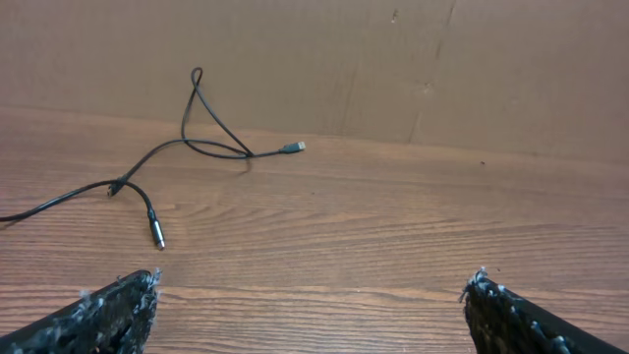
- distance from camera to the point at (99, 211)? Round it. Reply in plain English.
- About 35 centimeters from the camera.
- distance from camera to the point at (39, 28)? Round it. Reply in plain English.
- About 49 centimeters from the camera.
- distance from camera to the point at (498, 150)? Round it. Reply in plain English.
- About 69 centimeters from the camera.
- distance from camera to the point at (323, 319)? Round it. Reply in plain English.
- About 28 centimeters from the camera.
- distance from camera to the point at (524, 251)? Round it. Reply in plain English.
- About 40 centimeters from the camera.
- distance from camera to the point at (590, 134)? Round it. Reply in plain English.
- About 69 centimeters from the camera.
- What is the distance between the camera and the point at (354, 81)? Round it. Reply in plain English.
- Around 58 centimeters.
